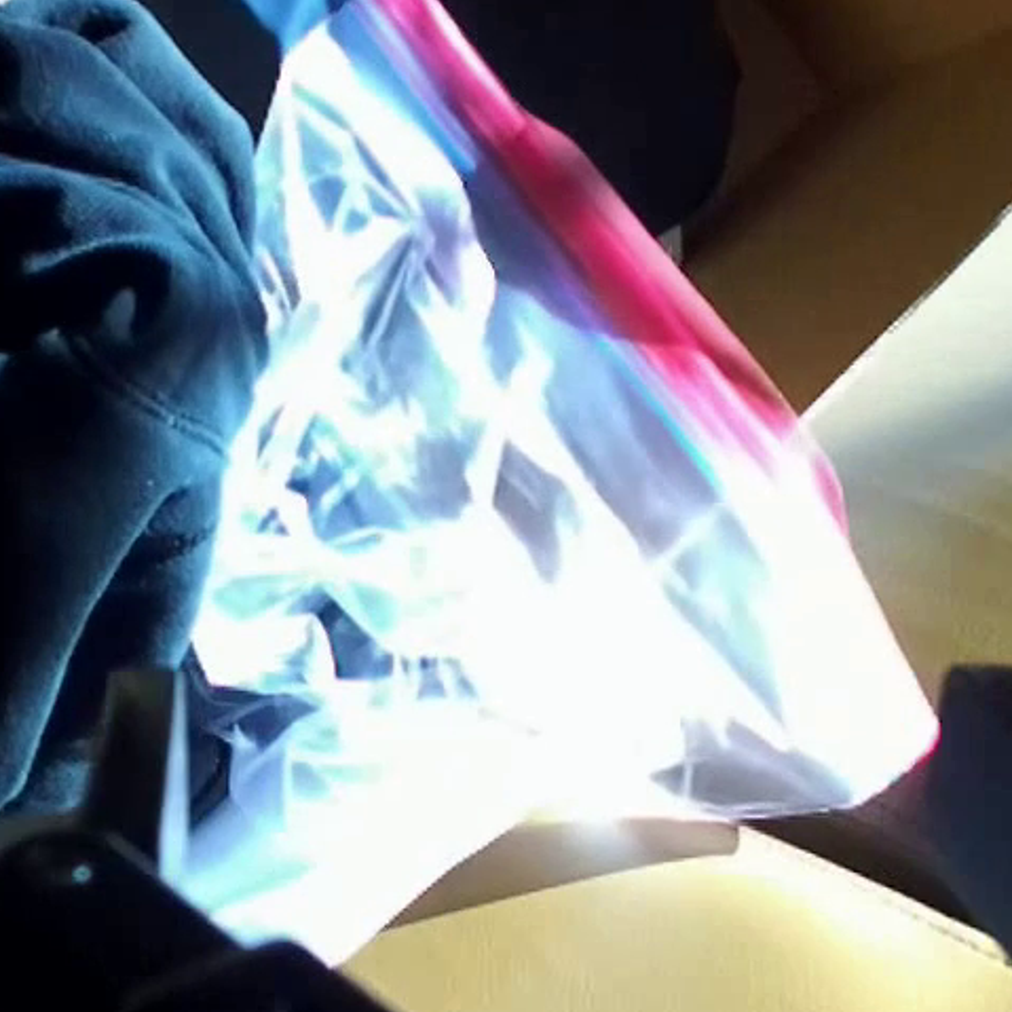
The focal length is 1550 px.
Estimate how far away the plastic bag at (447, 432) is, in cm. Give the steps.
Physical span ≈ 23.0 cm
Edges: (289, 54), (604, 804)
Apparent span = √((604 − 289)² + (804 − 54)²) = 813 px
Depth = focal length × physical span ÷ apparent span = 1550 × 23.0 ÷ 813 = 43.8 cm
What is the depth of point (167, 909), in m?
0.114
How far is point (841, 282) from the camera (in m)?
0.549
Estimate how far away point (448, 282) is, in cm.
44.0
